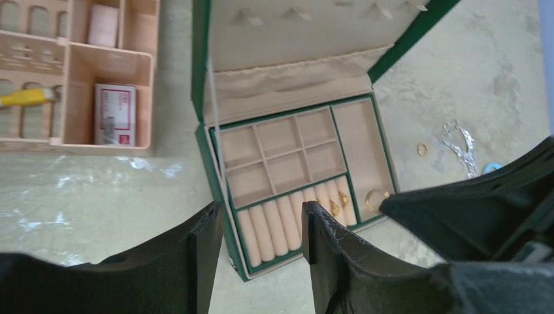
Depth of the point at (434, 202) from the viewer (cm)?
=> 20.2 cm
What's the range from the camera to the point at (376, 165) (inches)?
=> 15.0 in
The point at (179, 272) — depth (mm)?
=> 78 mm
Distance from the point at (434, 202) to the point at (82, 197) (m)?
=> 0.330 m
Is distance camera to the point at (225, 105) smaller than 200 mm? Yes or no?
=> no
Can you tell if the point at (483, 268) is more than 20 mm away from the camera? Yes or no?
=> yes
